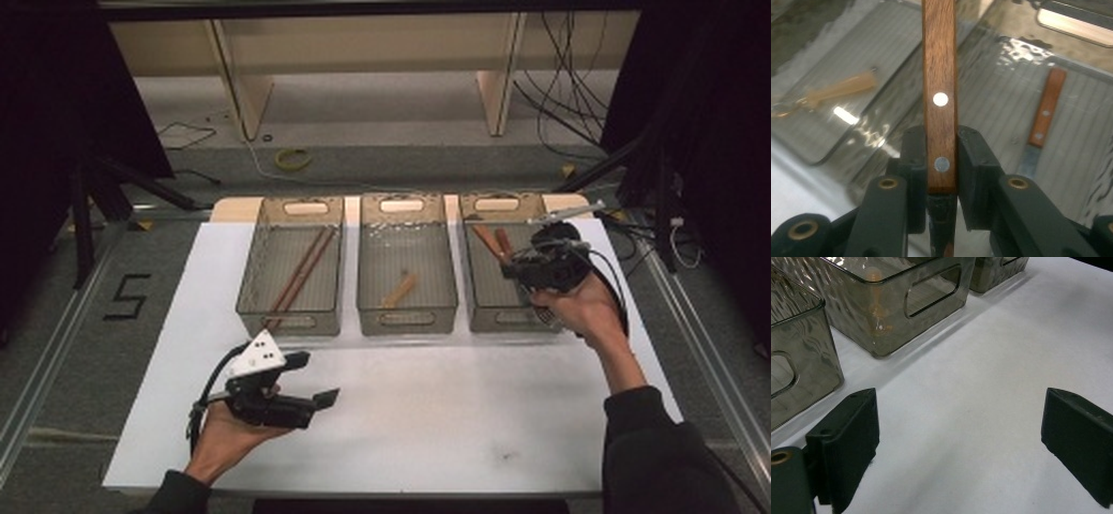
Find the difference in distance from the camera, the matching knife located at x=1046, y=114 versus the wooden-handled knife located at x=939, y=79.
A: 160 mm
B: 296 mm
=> A
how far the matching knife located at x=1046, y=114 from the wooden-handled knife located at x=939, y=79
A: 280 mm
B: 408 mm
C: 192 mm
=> C
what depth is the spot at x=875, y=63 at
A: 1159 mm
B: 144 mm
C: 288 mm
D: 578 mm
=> C
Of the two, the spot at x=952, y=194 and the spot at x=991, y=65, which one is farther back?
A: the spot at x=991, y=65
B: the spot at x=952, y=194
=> A
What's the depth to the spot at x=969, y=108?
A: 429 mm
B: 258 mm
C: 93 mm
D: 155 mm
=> B
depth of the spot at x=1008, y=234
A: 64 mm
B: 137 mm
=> A
